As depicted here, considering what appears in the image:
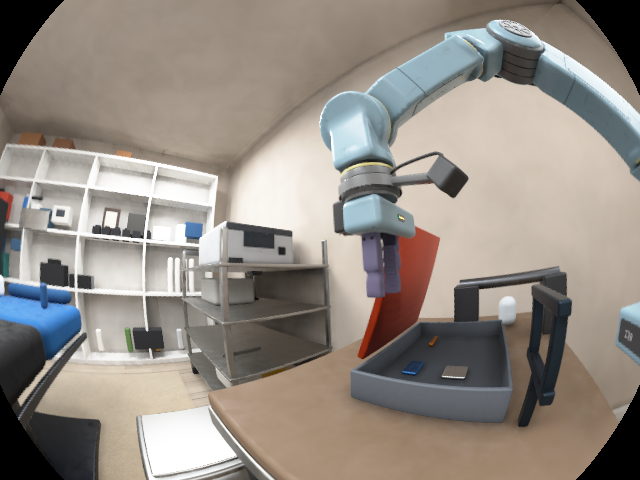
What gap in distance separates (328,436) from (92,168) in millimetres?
2944

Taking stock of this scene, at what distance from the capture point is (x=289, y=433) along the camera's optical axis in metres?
0.19

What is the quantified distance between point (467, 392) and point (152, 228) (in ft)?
9.49

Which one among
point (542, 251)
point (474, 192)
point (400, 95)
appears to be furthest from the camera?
point (474, 192)

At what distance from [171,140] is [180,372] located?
2.70 metres

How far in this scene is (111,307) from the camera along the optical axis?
1.47m

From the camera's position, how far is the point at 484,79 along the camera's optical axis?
18.2 centimetres

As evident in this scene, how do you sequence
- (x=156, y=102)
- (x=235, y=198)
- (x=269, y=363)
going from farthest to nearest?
(x=235, y=198) → (x=156, y=102) → (x=269, y=363)

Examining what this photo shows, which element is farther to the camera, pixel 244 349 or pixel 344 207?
pixel 244 349

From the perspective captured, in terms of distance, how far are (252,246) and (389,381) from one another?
1211mm

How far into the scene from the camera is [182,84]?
1272 millimetres

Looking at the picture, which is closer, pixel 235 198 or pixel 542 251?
pixel 542 251

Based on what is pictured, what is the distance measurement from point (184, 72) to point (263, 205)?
157.3 centimetres

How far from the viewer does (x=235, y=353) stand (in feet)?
3.74

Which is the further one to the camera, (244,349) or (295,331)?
(295,331)

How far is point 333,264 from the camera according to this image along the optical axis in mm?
1400

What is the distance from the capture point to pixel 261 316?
1036 mm

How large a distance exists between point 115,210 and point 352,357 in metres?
2.68

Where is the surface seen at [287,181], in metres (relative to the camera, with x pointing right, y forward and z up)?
(-0.295, 1.858, 0.531)

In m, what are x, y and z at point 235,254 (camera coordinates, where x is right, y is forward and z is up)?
(-0.519, 1.228, -0.089)

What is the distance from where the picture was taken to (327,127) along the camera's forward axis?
23.3cm

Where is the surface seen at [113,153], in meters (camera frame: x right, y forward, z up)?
(-2.727, 1.665, 1.142)

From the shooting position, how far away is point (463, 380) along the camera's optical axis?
0.23 metres
